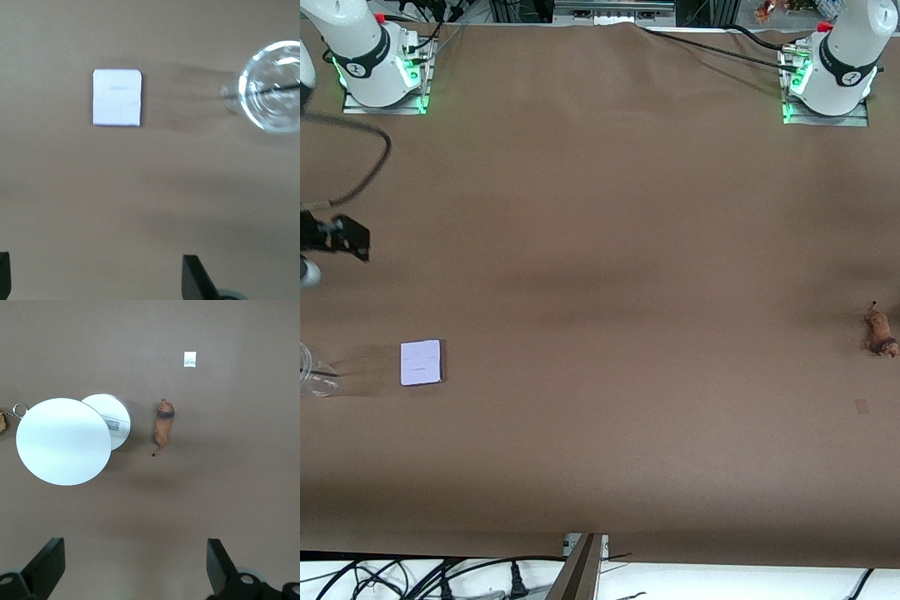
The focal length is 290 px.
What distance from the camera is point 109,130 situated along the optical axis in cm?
47.7

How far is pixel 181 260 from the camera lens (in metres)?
0.516

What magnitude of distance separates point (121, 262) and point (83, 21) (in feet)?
1.338

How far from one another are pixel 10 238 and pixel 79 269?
136mm

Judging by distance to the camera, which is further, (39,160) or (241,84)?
(39,160)

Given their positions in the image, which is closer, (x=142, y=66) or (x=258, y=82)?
(x=258, y=82)

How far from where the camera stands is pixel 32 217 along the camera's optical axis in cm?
49.5

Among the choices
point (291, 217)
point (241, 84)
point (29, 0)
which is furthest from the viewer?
point (291, 217)

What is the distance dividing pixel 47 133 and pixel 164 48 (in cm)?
23.3

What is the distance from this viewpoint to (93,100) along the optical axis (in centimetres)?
46.0

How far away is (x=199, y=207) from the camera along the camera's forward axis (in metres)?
0.502

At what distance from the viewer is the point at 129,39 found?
0.456 metres

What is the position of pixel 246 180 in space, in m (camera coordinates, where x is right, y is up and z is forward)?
(0.156, -0.051, 0.498)

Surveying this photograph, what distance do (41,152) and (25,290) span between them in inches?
10.42

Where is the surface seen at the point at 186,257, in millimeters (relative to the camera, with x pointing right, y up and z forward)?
(17, -51, 140)

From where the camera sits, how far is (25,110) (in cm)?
46.5

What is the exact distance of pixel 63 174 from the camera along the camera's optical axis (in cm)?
48.4

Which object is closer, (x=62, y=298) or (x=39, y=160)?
(x=39, y=160)

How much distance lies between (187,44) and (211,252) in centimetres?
34.6

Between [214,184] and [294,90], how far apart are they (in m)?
0.205

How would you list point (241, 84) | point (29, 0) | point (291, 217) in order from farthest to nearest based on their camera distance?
point (291, 217) → point (29, 0) → point (241, 84)

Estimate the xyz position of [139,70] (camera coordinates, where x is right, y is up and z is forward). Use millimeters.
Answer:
(-17, 124, 464)

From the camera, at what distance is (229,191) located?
50.0 cm
